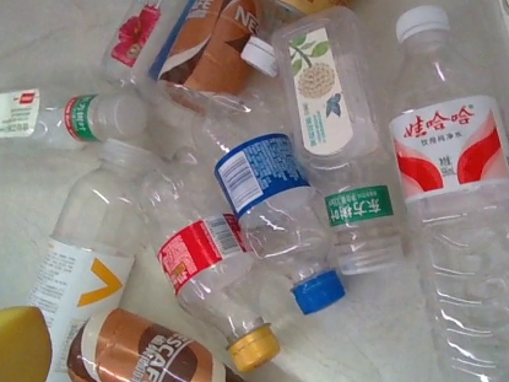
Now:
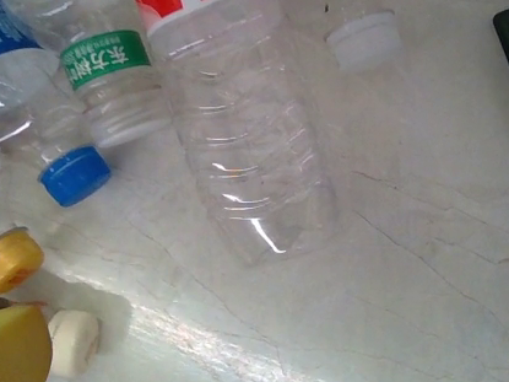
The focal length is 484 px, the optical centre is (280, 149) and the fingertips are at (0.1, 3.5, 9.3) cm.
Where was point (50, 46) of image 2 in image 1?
[320, 188]
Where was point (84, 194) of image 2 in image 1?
[321, 308]
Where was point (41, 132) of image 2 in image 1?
[300, 253]
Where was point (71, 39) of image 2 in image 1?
[340, 189]
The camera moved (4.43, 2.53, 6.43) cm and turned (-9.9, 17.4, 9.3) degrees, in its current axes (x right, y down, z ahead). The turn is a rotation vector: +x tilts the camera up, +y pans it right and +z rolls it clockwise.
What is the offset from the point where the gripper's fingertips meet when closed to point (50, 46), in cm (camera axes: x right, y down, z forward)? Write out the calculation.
Match in image 1: (320, 188)
Lens distortion: small
Without the rotation = (320, 188) rotated by (9.9, -17.4, -9.3) degrees = (170, 109)
Parallax in x = 170 - 50 = 120 px
Pixels from centre = 170 - 280 = -110 px
Depth = (focal length * move right - pixels from centre * move ahead) / parallax = (484 * 4.43 - (-110) * 6.43) / 120 = (2144.12 - (-707.3)) / 120 = 2851.42 / 120 = 23.8 cm
Right of the camera = (x - centre x) * depth / focal length = (50 - 280) * 23.8 / 484 = -11.3 cm
Down from the camera = (y - centre y) * depth / focal length = (46 - 149) * 23.8 / 484 = -5.1 cm
Offset = (right, down, depth) - fingertips = (-11.3, -5.1, 23.8) - (0.1, 3.5, 9.3) = (-11.4, -8.6, 14.5) cm
Would closing now pinch that exact spot? no
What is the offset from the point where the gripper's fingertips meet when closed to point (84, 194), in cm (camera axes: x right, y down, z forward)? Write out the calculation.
Match in image 1: (321, 308)
Lens distortion: small
Without the rotation = (321, 308) rotated by (9.9, -17.4, -9.3) degrees = (192, 224)
Parallax in x = 192 - 84 = 108 px
Pixels from centre = 192 - 280 = -88 px
Depth = (focal length * move right - pixels from centre * move ahead) / parallax = (484 * 4.43 - (-88) * 6.43) / 108 = (2144.12 - (-565.84)) / 108 = 2709.96 / 108 = 25.1 cm
Right of the camera = (x - centre x) * depth / focal length = (84 - 280) * 25.1 / 484 = -10.2 cm
Down from the camera = (y - centre y) * depth / focal length = (194 - 149) * 25.1 / 484 = 2.3 cm
Offset = (right, down, depth) - fingertips = (-10.2, 2.3, 25.1) - (0.1, 3.5, 9.3) = (-10.3, -1.2, 15.8) cm
Would closing now pinch that exact spot? no
